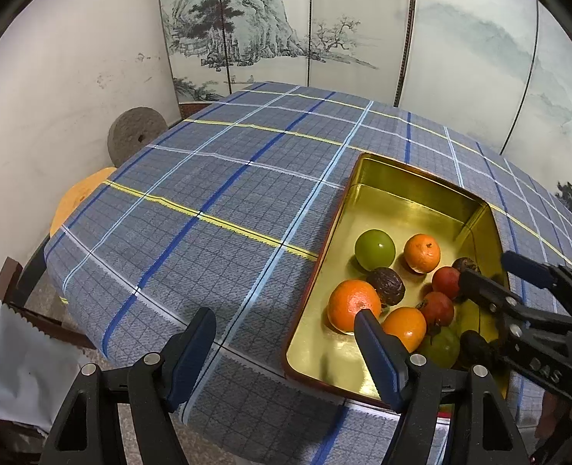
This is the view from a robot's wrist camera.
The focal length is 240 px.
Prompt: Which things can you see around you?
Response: I can see a table with a checked cloth, a container of round fruit, black gripper fingers, and windows in the background.

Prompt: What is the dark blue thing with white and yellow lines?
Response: It is a plaid cloth covering the table.

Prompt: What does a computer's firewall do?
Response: Blocks unwanted network traffic

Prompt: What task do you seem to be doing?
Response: Handling fruit in a container

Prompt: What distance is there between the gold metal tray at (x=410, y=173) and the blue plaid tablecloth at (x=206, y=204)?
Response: about 238 mm

